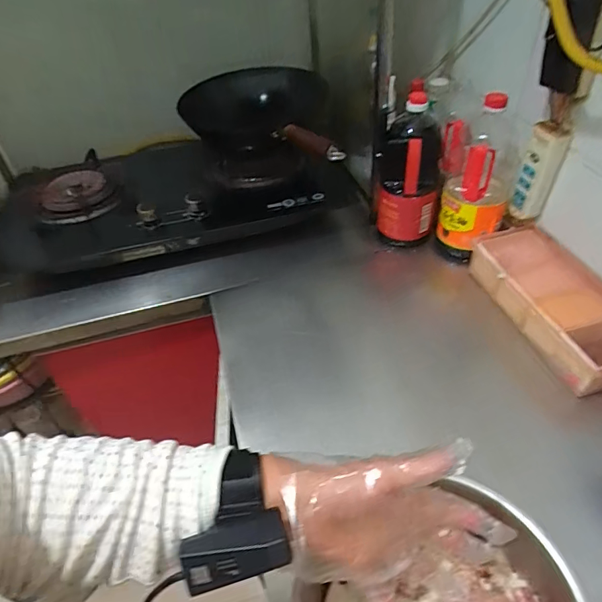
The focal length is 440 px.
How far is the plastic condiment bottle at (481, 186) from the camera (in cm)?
81.4
